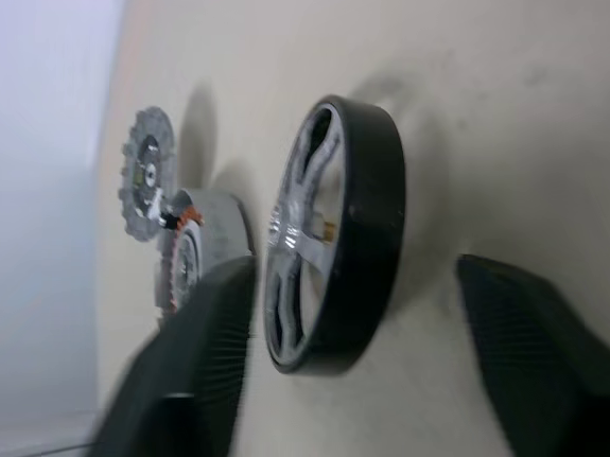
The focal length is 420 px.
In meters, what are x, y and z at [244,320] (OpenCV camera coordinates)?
(-0.013, 0.019, 0.088)

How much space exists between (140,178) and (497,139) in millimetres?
246

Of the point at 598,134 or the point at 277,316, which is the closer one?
the point at 598,134

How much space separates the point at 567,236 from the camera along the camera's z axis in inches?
3.47

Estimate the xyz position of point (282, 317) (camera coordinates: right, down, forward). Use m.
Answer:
(-0.007, 0.029, 0.138)

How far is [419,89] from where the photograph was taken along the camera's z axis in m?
0.125

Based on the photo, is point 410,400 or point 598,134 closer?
point 598,134

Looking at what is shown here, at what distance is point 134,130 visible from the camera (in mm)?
294

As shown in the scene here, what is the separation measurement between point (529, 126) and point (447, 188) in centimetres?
2.6

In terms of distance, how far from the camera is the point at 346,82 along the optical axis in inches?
6.21

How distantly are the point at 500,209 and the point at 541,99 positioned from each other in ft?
0.087

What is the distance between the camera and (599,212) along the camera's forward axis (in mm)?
84

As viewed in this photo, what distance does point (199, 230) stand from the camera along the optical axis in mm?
202

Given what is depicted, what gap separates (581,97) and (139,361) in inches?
3.94

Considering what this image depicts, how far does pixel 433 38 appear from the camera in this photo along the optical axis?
12.1cm

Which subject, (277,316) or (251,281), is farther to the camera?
(277,316)

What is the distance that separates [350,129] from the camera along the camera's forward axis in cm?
10.0
